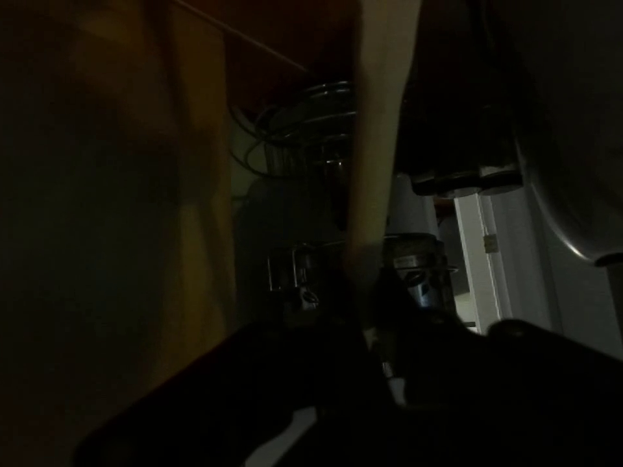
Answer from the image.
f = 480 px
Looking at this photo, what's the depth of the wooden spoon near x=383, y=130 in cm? 13 cm
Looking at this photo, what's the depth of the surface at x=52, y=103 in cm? 21 cm
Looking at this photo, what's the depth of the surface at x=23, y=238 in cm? 19 cm
